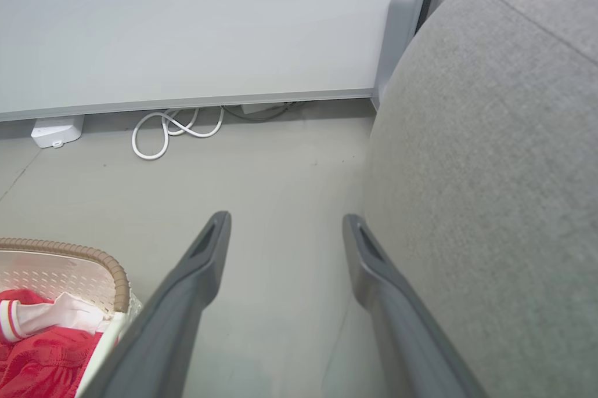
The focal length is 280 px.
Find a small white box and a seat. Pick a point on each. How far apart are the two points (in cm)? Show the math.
Small white box: pixel (55, 130), depth ≈ 60.5 cm
Seat: pixel (529, 174), depth ≈ 10.7 cm
Offset in the image plane ≈ 62.4 cm
Depth offset = 60.5 - 10.7 = 49.8 cm
Distance = √(offset in the image plane² + depth offset²) = √(62.4² + 49.8²) = 79.8 cm
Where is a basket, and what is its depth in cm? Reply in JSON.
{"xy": [94, 255], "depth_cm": 26.1}
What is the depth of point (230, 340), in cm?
36.1
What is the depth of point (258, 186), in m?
0.520
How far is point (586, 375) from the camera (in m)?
0.077
